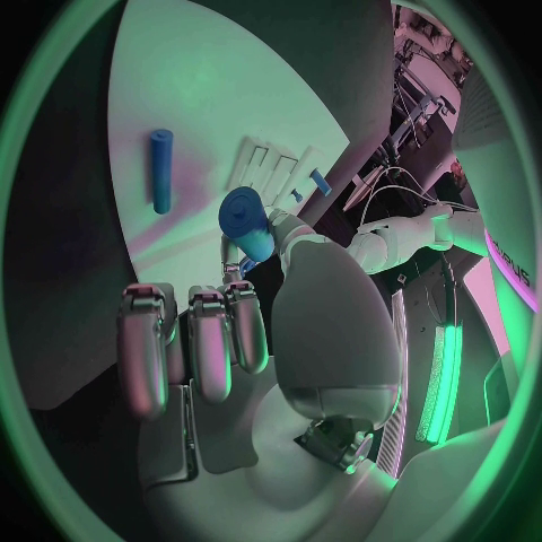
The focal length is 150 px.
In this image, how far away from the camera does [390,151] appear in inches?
20.61

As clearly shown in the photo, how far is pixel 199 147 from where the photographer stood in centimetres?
9.4

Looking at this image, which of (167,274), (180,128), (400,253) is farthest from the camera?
(400,253)

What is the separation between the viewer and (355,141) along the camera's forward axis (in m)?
0.29

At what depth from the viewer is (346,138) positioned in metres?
0.24

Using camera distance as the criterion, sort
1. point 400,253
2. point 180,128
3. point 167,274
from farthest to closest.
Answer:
point 400,253, point 167,274, point 180,128

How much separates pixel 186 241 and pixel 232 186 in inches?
2.94

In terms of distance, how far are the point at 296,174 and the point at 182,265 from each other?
0.20 meters

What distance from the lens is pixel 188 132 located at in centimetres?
7.9

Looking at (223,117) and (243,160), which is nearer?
(223,117)

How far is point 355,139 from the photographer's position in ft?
0.90

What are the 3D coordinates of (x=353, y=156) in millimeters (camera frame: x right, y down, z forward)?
(257, -270, 356)

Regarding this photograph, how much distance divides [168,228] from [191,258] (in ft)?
0.23

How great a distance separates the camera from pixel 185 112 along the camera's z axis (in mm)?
68

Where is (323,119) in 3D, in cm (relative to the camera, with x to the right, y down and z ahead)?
(7.5, -16.2, 15.6)

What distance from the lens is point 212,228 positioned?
0.19m

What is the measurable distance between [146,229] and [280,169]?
0.15 meters

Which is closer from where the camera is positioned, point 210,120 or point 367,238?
point 210,120

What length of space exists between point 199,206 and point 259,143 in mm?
77

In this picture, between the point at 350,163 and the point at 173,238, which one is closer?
the point at 173,238

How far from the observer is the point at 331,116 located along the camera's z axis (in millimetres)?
161

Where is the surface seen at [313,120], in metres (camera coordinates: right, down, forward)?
(0.057, -0.149, 0.148)

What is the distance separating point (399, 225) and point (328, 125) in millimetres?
304
